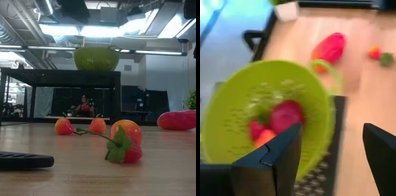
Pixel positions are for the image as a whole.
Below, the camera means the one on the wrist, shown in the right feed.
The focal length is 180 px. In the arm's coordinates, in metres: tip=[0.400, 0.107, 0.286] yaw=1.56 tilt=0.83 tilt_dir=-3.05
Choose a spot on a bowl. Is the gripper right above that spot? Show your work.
Bowl: at (265, 117)
Where the gripper would land: (335, 162)
Offset right in the image ≈ -0.096 m
Offset up in the image ≈ 0.058 m
Image right, in the arm's axes = (cos(yaw), sin(yaw)) = (cos(1.56), sin(1.56)) = (0.011, 1.000)
Image up, in the arm's axes = (-sin(yaw), cos(yaw)) = (-1.000, 0.011)
Move = offset right × image right + offset up × image up = -0.096 × (0.011, 1.000) + 0.058 × (-1.000, 0.011) = (-0.059, -0.095) m
Target = tip + move = (0.400, 0.107) + (-0.059, -0.095) = (0.341, 0.012) m
Distance to move = √((-0.059)² + (-0.095)²) = 0.112 m
Lined up (within 0.02 m)? 0.112 ≥ 0.02, so no
